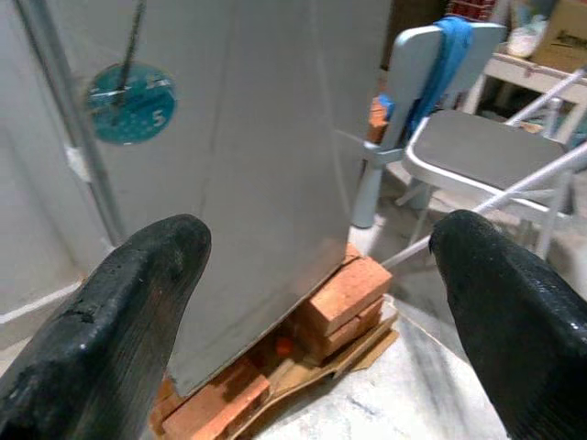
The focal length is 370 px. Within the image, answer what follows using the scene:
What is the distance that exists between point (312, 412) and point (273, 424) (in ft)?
0.284

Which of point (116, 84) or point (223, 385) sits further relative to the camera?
point (223, 385)

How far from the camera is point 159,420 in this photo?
719 mm

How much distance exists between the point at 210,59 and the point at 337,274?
0.601 m

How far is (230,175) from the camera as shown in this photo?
458 mm

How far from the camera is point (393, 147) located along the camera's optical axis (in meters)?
1.093

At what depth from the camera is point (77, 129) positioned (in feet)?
1.052

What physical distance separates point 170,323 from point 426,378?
3.054 feet

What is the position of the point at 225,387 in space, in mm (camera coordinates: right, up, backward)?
(-146, -361, -779)

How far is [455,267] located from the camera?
0.090 m

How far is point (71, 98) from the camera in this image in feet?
0.989

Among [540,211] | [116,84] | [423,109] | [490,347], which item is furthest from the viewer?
[423,109]

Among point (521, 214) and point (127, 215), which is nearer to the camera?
point (127, 215)

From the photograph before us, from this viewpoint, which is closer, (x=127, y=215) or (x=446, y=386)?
(x=127, y=215)

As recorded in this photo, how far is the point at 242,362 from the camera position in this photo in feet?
2.694

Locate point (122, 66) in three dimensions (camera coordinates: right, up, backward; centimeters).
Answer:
(-14.3, 12.5, -30.8)

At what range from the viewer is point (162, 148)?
0.372 m

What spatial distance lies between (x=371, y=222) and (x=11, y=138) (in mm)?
958

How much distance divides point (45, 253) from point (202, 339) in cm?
51.9

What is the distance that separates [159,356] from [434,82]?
1.047 meters

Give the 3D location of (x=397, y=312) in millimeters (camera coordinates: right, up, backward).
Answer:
(271, -253, -975)

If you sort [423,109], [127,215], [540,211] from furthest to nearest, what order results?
1. [423,109]
2. [540,211]
3. [127,215]

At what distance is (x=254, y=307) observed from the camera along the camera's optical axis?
2.168 feet
